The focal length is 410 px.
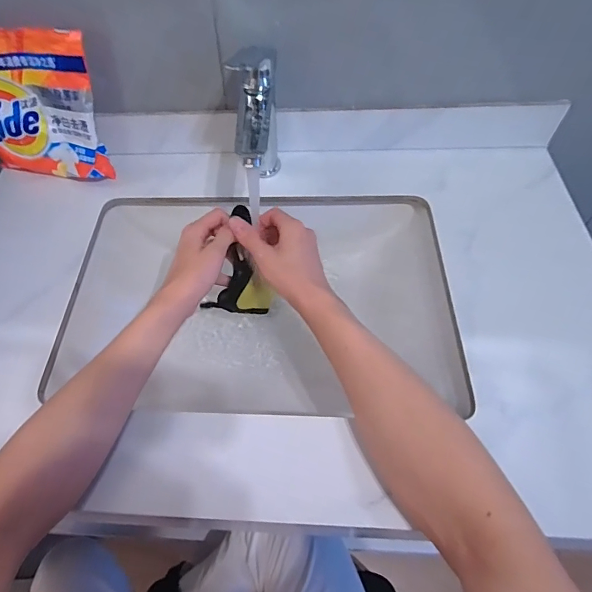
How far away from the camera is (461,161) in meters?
0.60

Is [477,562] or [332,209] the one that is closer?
[477,562]

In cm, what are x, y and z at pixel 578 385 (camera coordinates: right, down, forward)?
(27.1, 8.7, 42.9)

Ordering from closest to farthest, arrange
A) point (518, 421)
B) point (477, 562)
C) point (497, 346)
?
1. point (477, 562)
2. point (518, 421)
3. point (497, 346)

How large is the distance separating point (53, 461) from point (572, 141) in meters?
0.73

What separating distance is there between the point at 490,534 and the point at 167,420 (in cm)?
28.2

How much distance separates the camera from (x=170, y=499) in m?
0.36

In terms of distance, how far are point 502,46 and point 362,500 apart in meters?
0.54

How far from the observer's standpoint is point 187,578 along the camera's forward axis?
24.18 inches

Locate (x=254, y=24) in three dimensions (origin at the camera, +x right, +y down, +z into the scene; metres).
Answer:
(-0.051, -0.319, 0.494)

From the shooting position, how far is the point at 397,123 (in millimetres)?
599

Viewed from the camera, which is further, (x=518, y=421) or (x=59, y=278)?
(x=59, y=278)

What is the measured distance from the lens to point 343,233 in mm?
637

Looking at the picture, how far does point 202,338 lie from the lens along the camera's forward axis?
0.57m

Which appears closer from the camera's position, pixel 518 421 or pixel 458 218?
pixel 518 421

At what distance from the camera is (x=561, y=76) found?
557 mm

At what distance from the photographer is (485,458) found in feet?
1.08

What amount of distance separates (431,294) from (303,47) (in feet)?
1.11

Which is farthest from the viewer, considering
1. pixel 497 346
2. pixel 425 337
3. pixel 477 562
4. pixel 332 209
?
pixel 332 209

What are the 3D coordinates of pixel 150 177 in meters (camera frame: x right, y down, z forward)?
(-0.214, -0.173, 0.590)

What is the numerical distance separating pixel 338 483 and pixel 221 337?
0.27 meters

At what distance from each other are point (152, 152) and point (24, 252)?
0.23 meters

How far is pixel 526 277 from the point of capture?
0.50 meters
